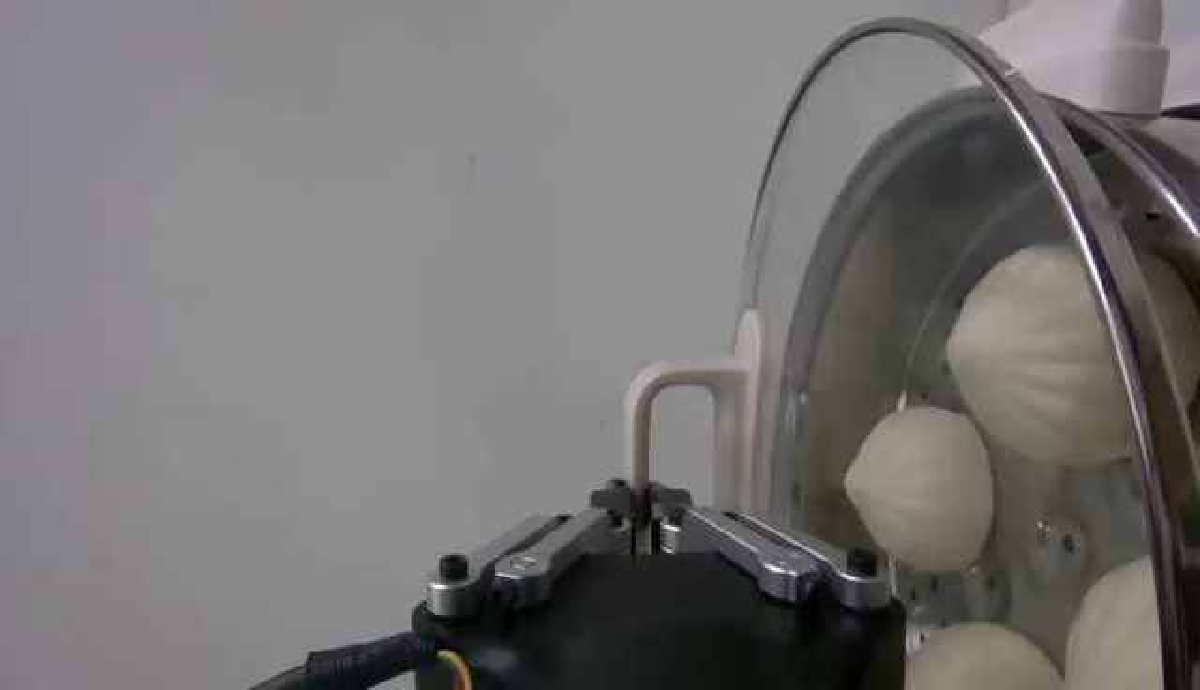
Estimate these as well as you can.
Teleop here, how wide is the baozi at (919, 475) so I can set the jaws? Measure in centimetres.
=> 6.4 centimeters
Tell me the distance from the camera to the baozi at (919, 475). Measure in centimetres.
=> 27.3 centimeters
